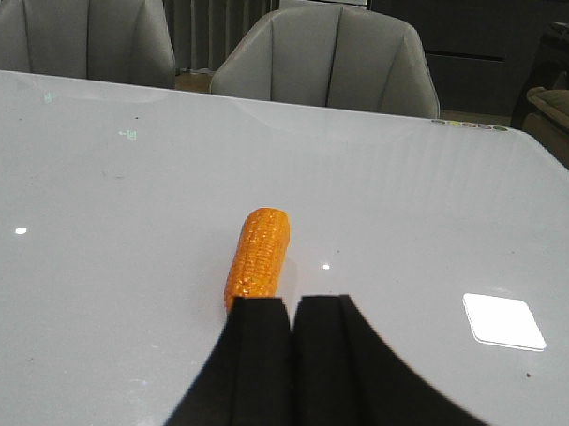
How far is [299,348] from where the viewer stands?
3.68 inches

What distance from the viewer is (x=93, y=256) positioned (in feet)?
1.351

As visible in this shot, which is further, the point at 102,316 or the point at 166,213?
the point at 166,213

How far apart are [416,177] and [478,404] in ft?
1.213

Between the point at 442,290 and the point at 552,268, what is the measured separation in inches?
5.26

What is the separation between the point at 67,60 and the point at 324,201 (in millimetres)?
916

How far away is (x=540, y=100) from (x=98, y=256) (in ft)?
5.048

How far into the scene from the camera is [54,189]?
1.679 ft

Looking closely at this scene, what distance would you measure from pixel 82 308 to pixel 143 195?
0.188 metres

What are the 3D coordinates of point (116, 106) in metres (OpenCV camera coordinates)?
(-0.283, -0.181, 0.782)

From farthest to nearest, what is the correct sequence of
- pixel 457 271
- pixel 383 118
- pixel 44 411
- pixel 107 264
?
pixel 383 118 → pixel 457 271 → pixel 107 264 → pixel 44 411

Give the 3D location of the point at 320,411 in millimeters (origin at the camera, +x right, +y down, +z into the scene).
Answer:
(6, 32, 76)

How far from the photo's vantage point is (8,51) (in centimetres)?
108.4

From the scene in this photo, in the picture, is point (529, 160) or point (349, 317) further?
point (529, 160)

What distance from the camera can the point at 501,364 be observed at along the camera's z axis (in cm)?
34.2

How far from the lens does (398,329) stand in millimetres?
365

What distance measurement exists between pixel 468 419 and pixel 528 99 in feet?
5.771

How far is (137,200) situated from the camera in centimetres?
50.6

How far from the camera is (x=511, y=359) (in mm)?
348

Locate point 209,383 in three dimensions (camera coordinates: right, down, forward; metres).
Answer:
(-0.013, 0.029, 0.080)

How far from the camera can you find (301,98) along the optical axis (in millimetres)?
1027

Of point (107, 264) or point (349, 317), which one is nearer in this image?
point (349, 317)

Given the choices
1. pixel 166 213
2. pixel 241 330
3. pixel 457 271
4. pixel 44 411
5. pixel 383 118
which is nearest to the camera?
pixel 241 330
